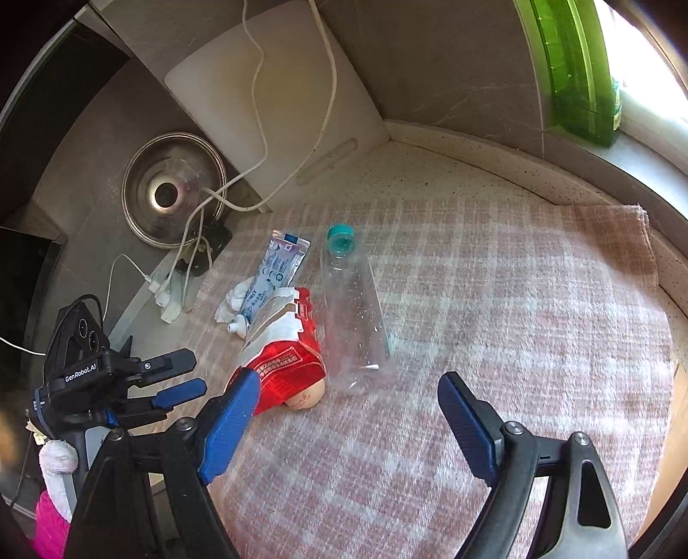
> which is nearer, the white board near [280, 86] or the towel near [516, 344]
towel
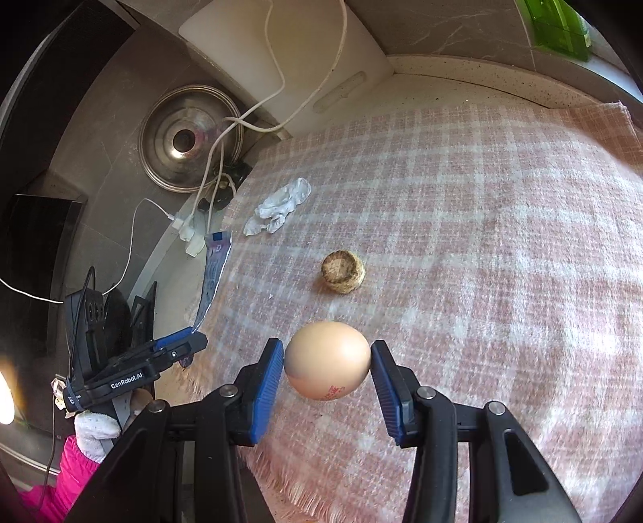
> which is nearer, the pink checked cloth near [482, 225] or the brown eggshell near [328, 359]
brown eggshell
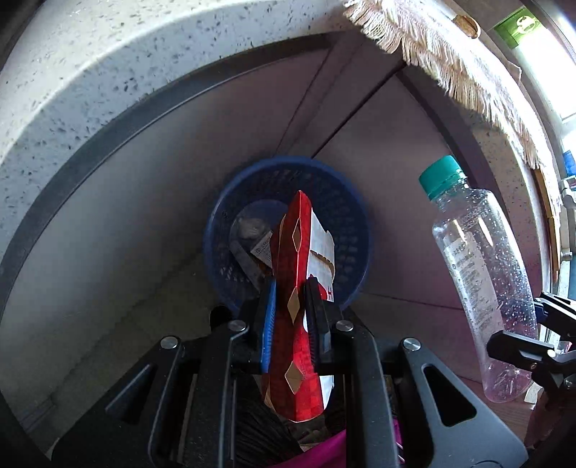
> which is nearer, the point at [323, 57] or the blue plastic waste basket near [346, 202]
point at [323, 57]
